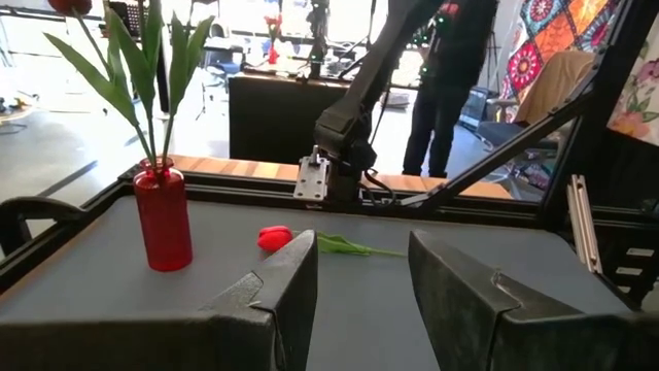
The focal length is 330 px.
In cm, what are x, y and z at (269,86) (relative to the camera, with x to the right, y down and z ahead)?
(-30.6, -49.1, 159.7)

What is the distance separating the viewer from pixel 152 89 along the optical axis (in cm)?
29.4

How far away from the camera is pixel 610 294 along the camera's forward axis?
43.8cm

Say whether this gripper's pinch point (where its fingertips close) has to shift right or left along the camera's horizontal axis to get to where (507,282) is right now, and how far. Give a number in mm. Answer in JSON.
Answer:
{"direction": "right", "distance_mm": 26}

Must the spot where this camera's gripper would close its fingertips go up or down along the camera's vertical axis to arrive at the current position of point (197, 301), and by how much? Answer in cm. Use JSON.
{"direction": "down", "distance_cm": 10.4}

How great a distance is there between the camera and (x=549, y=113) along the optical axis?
0.505 metres

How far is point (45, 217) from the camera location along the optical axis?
431 mm

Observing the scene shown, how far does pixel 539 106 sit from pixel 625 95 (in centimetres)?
48.2

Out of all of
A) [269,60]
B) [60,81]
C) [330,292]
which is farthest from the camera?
[60,81]

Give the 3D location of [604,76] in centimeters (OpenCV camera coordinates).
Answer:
(38.9, -16.0, 47.2)

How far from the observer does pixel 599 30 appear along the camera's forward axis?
2.323 m

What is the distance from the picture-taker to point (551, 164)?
263.6 cm

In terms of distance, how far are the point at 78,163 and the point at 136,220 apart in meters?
2.681

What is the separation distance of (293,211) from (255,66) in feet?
5.035

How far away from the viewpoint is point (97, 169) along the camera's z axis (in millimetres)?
2499

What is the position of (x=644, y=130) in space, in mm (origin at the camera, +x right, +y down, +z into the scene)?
(1868, -350, 1982)

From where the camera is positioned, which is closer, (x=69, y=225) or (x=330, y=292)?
(x=330, y=292)

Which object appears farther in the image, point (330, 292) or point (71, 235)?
point (71, 235)

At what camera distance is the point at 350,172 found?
0.544 metres

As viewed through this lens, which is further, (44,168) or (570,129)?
(44,168)

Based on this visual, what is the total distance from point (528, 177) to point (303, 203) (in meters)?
2.968

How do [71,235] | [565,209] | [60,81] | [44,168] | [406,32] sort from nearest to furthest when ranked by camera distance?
[71,235] → [406,32] → [565,209] → [44,168] → [60,81]

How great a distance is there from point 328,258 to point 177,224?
0.195m

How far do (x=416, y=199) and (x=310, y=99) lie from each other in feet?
3.780

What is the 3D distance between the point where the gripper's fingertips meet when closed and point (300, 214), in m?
0.443

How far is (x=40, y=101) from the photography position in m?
3.663

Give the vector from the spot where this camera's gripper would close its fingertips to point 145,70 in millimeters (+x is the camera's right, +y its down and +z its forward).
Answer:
(-169, -119, 171)
